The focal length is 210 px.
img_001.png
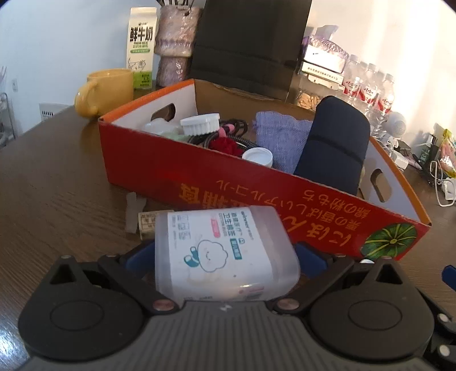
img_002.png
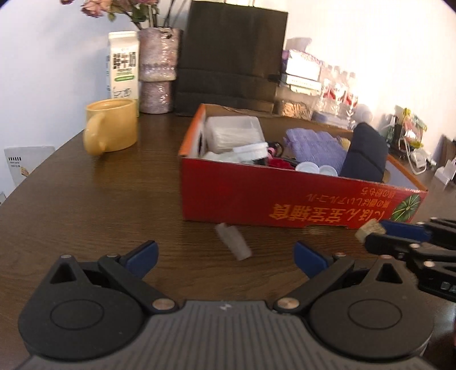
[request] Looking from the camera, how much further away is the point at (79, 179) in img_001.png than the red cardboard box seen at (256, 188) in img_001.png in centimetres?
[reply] 4.5 centimetres
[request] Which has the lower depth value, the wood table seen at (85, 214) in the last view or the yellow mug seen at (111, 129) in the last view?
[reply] the wood table
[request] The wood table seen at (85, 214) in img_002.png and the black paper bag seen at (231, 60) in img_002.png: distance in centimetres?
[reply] 47.3 centimetres
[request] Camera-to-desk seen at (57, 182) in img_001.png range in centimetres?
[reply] 18.7 centimetres
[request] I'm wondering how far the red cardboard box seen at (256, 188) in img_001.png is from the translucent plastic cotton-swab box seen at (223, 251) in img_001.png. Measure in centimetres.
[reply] 5.6 centimetres
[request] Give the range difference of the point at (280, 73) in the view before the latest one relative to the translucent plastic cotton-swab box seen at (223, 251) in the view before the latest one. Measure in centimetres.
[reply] 32.3 centimetres
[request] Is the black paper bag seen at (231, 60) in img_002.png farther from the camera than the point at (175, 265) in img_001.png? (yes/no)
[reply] yes
